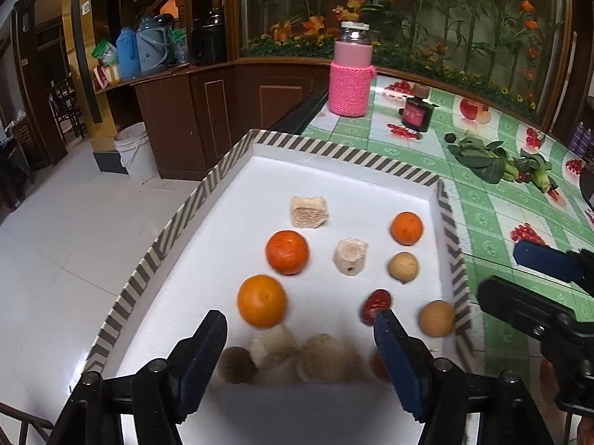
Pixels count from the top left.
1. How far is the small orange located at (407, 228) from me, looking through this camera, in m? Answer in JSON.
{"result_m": 0.210}
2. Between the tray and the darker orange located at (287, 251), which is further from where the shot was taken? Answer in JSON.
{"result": "tray"}
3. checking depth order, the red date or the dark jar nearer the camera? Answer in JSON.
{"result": "red date"}
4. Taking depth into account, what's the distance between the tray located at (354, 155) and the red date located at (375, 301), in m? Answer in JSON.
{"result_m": 0.166}
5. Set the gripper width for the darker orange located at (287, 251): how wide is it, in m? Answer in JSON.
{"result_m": 0.032}
